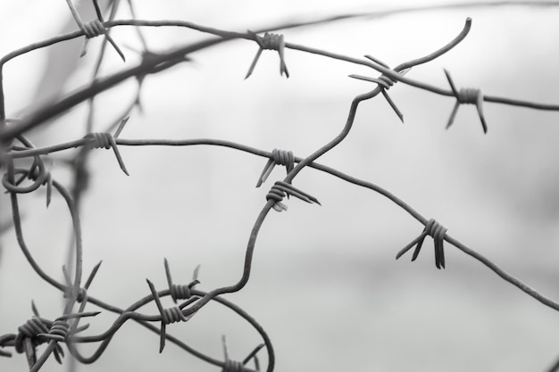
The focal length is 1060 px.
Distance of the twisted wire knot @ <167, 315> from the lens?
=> 17 in
